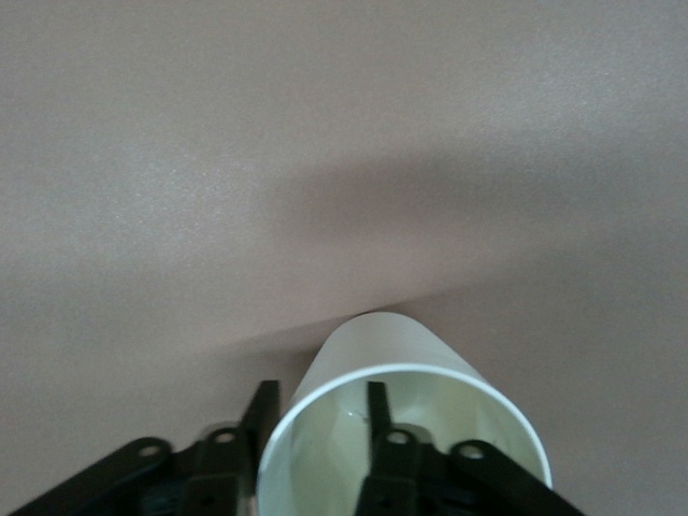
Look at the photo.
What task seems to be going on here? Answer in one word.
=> Grasping
From the camera, how far is the surface at (x=571, y=378)? [millimeters]
=> 193
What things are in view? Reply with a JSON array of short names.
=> ["white cup", "black gripper fingers", "plain grey surface"]
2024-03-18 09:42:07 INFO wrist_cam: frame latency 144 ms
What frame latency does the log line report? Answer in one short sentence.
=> The frame latency is 144 ms.
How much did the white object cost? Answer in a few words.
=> Can't tell from the photo.
Does the cup located at (x=398, y=344) appear closer to the camera than the surface at (x=372, y=33) in this picture?
=> yes
